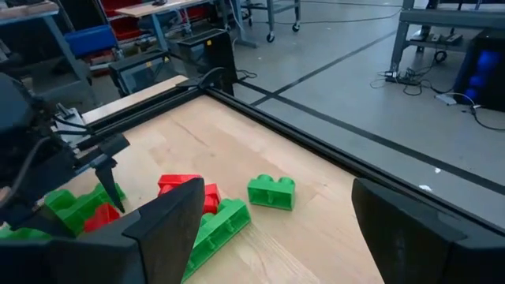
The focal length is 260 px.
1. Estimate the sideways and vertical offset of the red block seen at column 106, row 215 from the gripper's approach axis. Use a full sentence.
The in-plane displacement from the gripper axis to the red block seen at column 106, row 215 amounts to 21.3 centimeters left and 15.9 centimeters down.
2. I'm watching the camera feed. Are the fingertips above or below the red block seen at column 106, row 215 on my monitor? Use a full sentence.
In the photo, the fingertips are above the red block seen at column 106, row 215.
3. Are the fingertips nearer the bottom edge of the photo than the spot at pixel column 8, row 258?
No.
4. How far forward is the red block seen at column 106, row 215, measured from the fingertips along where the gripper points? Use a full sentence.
The gripper's remaining advance to be level with the red block seen at column 106, row 215 is 19.3 centimeters.
